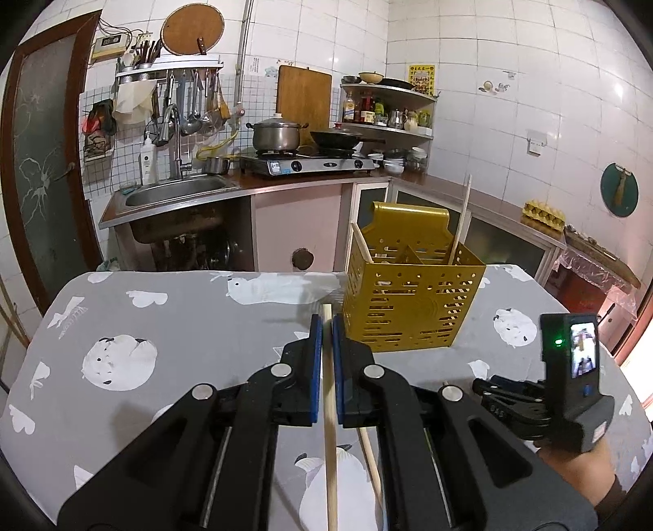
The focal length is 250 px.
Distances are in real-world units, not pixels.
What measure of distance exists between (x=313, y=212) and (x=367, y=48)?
1611 millimetres

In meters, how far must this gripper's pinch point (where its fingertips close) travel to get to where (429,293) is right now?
0.172

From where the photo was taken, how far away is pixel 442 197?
1256 millimetres

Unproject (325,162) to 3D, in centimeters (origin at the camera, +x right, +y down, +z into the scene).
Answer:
(-0.7, -49.5, 121.4)

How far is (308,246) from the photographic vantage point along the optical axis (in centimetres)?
136.8

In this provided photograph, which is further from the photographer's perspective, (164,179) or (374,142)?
(374,142)

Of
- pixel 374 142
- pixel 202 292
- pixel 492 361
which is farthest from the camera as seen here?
pixel 374 142

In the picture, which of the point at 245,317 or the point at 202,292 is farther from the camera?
the point at 202,292

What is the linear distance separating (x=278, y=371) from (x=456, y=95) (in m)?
2.108

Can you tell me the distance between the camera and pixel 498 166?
1379 millimetres

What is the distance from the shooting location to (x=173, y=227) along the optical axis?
0.856 meters

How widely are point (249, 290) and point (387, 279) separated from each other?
22.0 cm

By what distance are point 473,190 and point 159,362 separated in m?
1.924

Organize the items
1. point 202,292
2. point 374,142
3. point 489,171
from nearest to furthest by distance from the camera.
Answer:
1. point 202,292
2. point 489,171
3. point 374,142

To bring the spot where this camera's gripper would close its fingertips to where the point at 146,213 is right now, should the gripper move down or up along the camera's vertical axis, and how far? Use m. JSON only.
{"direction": "up", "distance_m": 0.194}

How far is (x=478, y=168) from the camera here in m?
1.513

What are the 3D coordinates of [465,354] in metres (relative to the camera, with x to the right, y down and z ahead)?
(0.193, 0.130, 0.293)

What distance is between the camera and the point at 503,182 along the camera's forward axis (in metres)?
1.391

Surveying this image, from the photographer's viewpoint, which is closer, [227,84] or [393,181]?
[227,84]

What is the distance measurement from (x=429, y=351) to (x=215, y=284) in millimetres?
334

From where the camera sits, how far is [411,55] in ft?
5.013

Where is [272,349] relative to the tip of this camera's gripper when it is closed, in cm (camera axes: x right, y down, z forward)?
(-6.4, 7.2, 15.6)

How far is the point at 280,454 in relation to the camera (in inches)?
6.94

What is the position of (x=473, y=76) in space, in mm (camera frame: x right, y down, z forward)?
(1081, -1352, 1247)

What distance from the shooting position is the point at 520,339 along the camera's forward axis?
0.310m

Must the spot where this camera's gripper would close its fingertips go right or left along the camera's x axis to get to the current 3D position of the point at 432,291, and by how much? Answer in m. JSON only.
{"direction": "right", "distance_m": 0.116}

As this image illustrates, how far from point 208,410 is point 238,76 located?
1.605 metres
